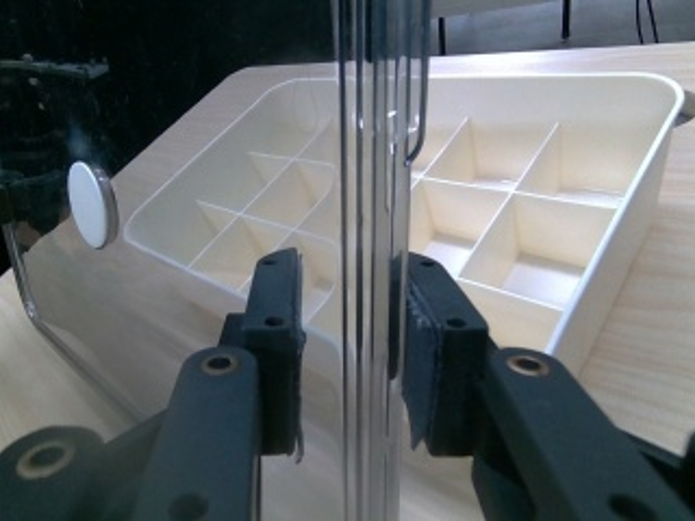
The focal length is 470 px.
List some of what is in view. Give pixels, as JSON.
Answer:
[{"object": "knob", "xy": [90, 202]}, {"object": "lid", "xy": [170, 120]}, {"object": "tray", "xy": [602, 302]}]

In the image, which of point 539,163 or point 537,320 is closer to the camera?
point 537,320

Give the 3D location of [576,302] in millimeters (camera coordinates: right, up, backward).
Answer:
(82, -15, -179)

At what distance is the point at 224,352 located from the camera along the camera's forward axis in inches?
2.79

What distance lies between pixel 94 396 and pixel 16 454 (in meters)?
0.325

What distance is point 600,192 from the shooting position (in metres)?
0.297

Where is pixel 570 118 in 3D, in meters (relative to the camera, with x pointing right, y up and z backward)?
(0.125, 0.081, -0.279)

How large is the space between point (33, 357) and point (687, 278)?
1.552 feet

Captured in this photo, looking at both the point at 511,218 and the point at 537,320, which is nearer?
the point at 537,320

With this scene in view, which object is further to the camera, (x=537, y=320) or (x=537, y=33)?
(x=537, y=33)

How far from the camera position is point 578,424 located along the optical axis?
0.061 m

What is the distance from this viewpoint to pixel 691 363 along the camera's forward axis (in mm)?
222

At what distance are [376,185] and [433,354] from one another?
0.094 feet

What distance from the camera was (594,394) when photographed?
0.226 metres

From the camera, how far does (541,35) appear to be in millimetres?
1690

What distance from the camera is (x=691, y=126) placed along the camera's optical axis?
31.7cm

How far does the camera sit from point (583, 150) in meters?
0.287

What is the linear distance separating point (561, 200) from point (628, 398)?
0.095 meters
